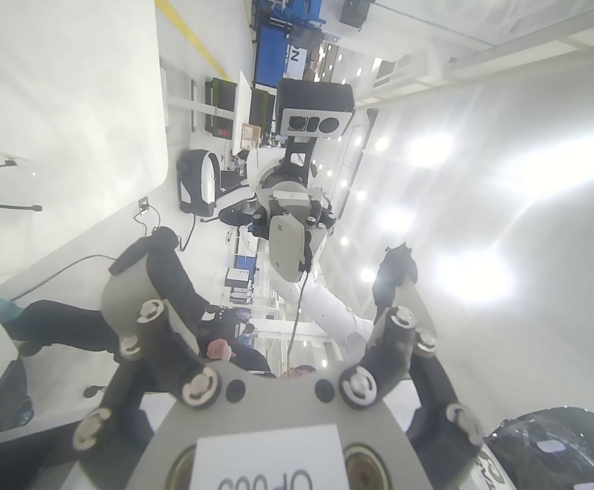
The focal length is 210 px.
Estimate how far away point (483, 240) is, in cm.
361.6
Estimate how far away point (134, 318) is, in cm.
7.2
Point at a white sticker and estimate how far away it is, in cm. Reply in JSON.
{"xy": [269, 454], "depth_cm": 4.8}
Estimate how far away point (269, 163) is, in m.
0.303
